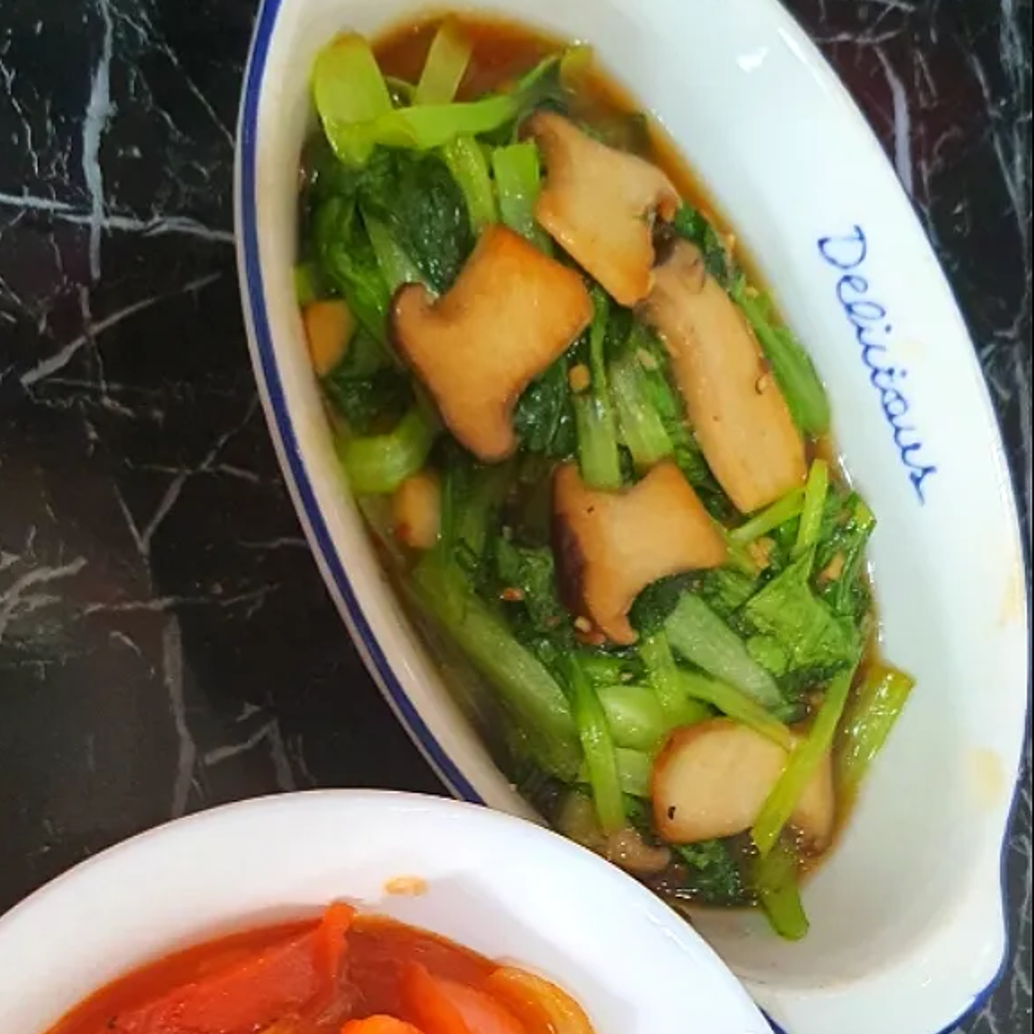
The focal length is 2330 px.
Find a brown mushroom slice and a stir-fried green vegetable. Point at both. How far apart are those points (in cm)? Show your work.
Brown mushroom slice: at (724, 383), depth ≈ 45.2 cm
Stir-fried green vegetable: at (590, 465), depth ≈ 44.4 cm
Gap in the image plane ≈ 3.2 cm
Depth gap = 45.2 − 44.4 = 0.8 cm
Distance = √(gap in the image plane² + depth gap²) = √(3.2² + 0.8²) = 3.3 cm
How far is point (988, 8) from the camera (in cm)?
51.5
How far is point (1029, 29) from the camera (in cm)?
51.9
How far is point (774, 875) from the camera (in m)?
0.462
